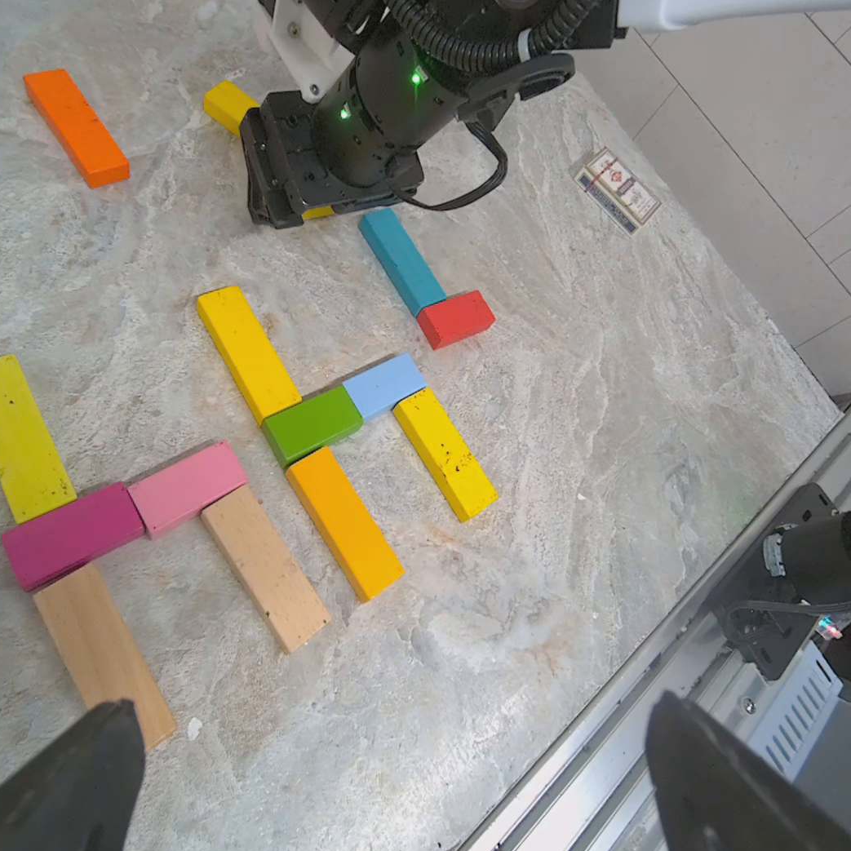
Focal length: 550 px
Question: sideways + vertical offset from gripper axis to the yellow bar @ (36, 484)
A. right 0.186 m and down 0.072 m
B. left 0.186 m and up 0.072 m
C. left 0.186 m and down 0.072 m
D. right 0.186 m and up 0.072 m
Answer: C

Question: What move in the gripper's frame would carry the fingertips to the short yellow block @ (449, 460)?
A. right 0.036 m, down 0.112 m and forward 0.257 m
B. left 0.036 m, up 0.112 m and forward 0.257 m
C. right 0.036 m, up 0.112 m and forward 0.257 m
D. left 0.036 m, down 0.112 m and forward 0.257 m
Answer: A

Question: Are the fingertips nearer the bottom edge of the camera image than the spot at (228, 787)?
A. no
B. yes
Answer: A

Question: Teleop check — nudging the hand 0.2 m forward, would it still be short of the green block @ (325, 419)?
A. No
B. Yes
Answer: B

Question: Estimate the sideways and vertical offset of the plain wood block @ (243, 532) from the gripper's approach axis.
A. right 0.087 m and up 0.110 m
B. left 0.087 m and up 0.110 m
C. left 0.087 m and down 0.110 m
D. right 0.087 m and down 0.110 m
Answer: C

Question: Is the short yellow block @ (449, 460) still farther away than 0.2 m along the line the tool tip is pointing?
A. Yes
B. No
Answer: A

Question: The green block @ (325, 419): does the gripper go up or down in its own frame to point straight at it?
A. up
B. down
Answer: B

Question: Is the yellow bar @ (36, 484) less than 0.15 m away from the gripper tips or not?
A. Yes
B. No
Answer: B

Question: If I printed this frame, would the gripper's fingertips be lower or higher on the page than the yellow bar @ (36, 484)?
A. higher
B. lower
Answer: B

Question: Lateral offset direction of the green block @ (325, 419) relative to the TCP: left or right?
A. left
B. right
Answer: A

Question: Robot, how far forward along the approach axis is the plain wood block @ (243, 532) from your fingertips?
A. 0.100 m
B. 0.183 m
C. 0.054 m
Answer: B

